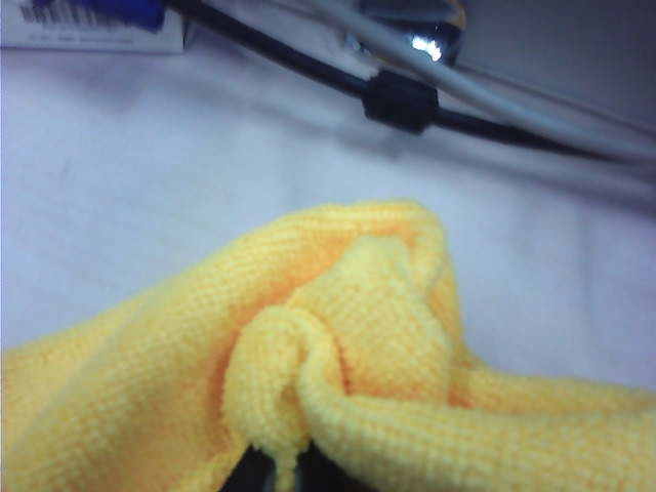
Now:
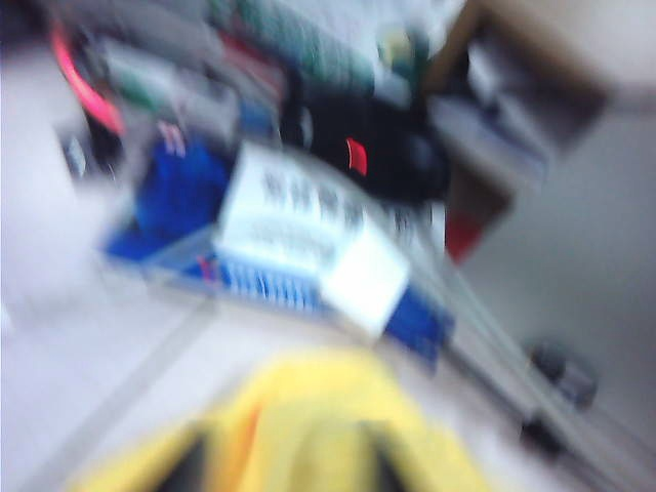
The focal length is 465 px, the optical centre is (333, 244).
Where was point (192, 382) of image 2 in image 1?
out of view
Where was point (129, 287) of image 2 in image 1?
out of view
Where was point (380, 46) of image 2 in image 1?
out of view
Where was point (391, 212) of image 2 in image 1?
out of view
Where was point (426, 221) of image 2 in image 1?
out of view
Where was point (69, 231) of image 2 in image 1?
out of view
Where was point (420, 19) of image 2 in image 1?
out of view
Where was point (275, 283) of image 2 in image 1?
out of view
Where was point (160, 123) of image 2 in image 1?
out of view
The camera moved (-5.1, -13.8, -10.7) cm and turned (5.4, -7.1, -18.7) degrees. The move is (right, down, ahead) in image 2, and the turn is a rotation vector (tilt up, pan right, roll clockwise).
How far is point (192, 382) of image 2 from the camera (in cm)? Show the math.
In image 1: out of view, so can't triangulate
Depth by eye ~ 24.9 cm
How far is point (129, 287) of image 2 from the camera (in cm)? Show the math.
In image 1: out of view, so can't triangulate
Depth by eye ~ 24.7 cm
